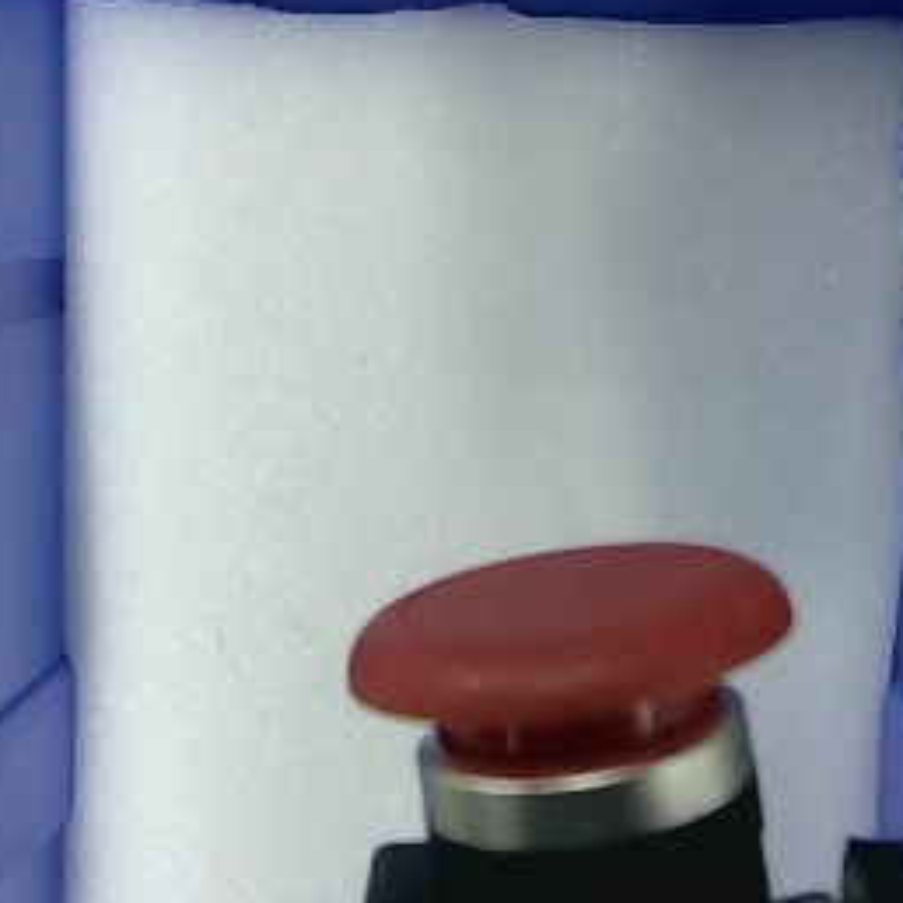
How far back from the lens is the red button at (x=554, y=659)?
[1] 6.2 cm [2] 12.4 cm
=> 2
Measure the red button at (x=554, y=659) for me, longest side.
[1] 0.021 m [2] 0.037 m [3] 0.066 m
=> 2
